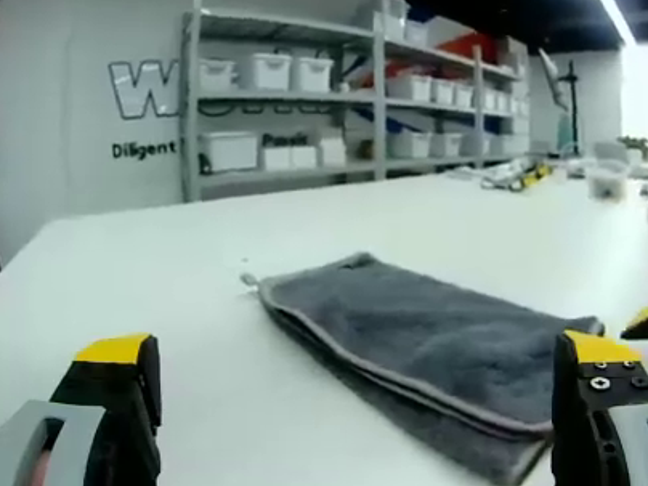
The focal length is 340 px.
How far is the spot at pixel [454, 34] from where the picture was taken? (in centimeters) 380.6 centimeters
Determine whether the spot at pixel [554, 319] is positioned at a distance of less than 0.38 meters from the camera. yes
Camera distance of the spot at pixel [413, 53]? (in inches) 115.7 inches
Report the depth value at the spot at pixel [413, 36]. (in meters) 2.785 meters
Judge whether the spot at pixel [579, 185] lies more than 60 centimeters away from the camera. yes
